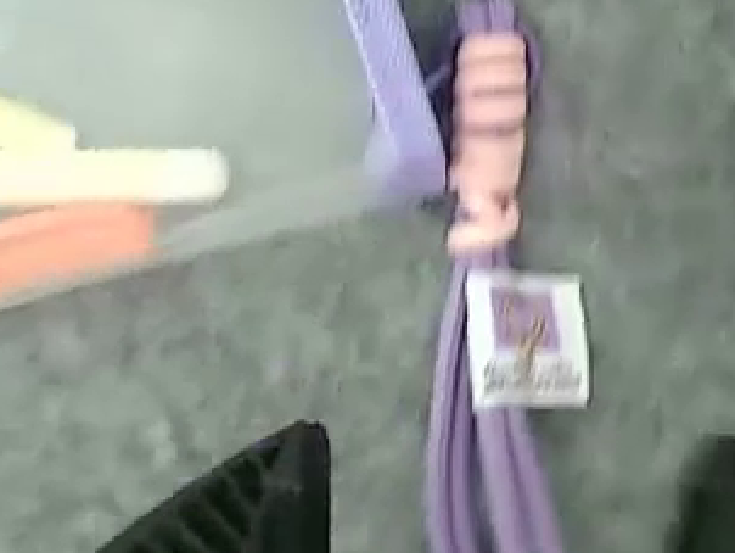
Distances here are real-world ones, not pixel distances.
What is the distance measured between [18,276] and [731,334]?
156 millimetres

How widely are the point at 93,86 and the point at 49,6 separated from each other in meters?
0.02

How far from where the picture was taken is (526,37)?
239 millimetres

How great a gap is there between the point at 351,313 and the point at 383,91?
4.9 centimetres

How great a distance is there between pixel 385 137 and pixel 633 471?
94 mm

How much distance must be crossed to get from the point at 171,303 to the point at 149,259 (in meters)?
0.01

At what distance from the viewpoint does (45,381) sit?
0.800ft

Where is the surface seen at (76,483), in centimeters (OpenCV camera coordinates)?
(-6.3, 4.5, 24.5)

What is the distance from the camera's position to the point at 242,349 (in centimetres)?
24.4

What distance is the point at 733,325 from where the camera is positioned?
24.4 cm

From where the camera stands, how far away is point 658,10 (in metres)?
0.24

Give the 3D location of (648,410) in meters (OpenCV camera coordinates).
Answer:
(0.064, 0.030, 0.245)

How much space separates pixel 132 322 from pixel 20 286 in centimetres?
2.4

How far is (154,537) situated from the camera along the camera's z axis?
4.13 inches

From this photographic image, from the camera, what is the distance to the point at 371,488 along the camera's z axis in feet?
0.80

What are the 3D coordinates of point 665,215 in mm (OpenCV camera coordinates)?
(67, -14, 243)

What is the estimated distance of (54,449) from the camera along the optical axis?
244 millimetres

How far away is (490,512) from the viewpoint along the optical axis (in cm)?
23.4
